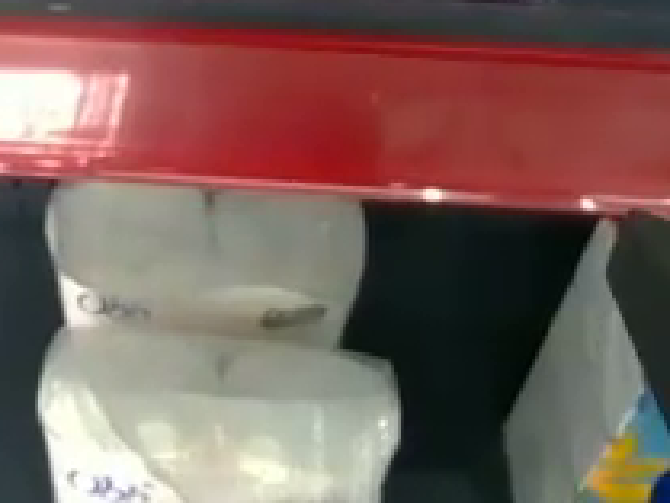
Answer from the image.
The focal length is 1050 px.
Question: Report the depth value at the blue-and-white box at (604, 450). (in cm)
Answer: 53 cm

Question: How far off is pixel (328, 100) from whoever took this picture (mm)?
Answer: 253 mm

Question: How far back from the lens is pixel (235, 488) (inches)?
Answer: 18 in

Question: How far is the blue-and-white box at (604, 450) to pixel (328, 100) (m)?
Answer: 0.33 m

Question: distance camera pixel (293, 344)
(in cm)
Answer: 52 cm

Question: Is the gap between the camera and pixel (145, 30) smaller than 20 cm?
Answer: Nope

